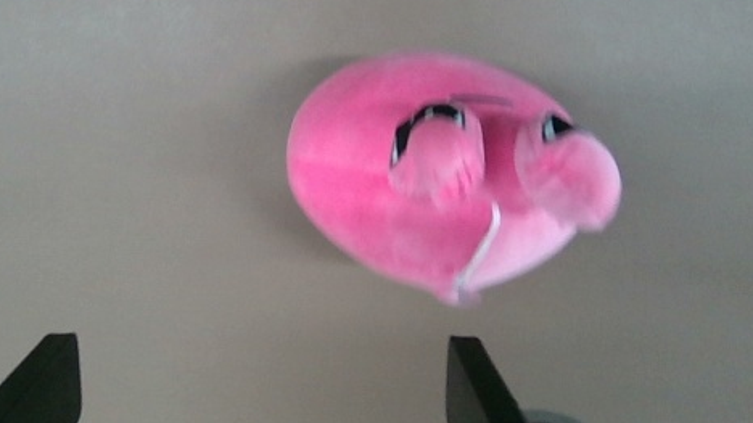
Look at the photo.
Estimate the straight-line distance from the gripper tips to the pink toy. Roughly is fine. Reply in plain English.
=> Approximately 0.15 m.
